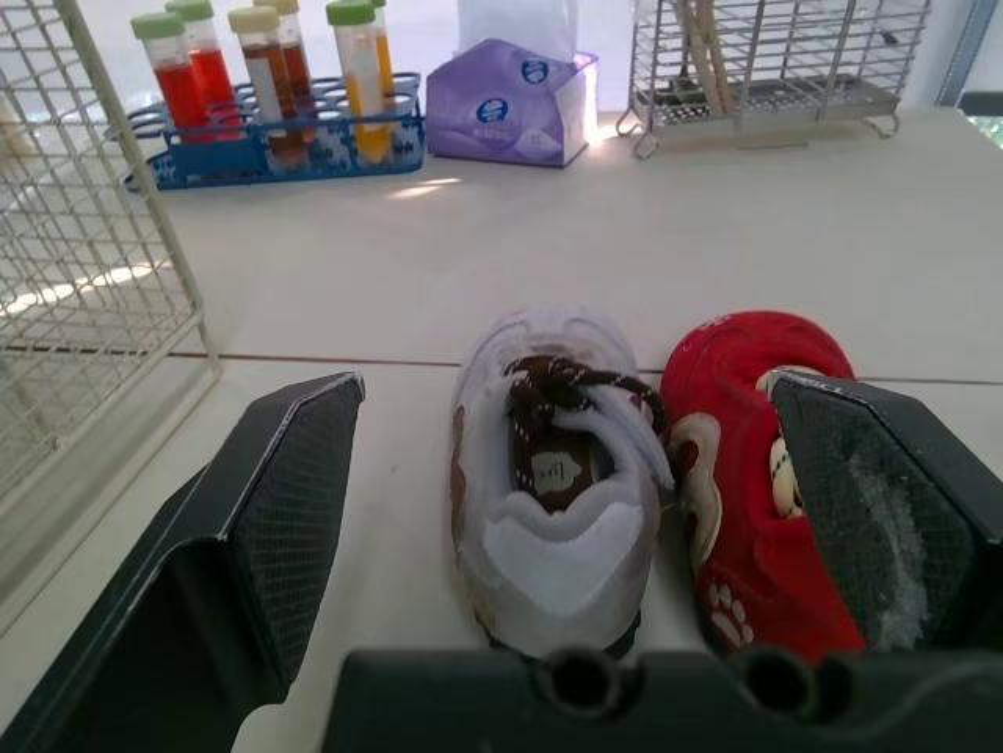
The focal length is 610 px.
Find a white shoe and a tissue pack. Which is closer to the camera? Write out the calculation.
White shoe: pixel (555, 498), depth ≈ 16.4 cm
Tissue pack: pixel (506, 102), depth ≈ 48.9 cm
Depths: 16.4 < 48.9
Answer: white shoe
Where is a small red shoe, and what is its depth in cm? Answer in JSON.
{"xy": [712, 364], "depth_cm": 21.1}
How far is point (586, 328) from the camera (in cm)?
22.4
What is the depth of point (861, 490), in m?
0.076
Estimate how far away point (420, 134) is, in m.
0.521
